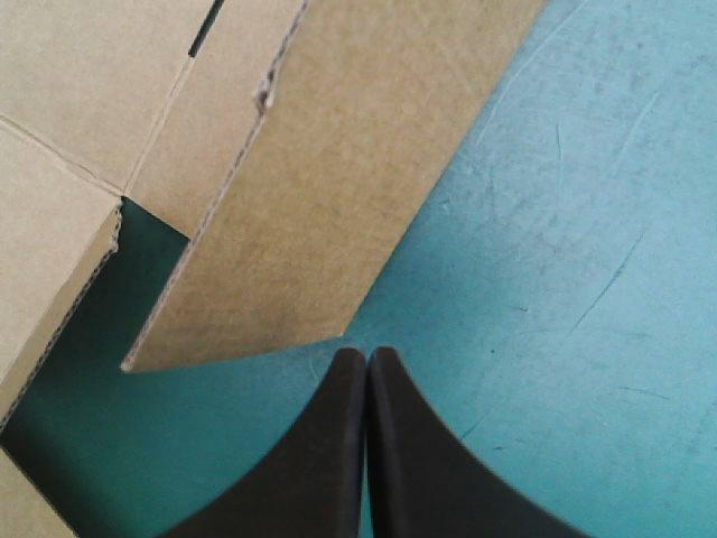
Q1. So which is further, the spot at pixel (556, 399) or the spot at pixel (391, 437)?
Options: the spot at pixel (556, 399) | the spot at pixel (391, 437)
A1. the spot at pixel (556, 399)

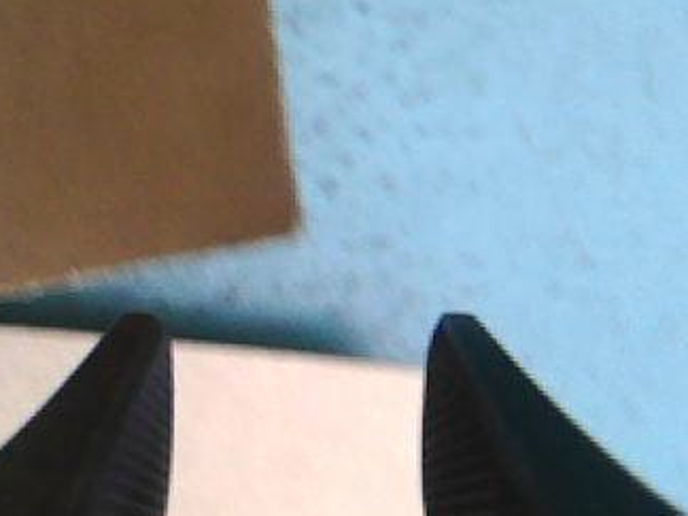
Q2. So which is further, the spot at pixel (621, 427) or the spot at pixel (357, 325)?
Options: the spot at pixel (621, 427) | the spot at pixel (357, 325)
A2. the spot at pixel (621, 427)

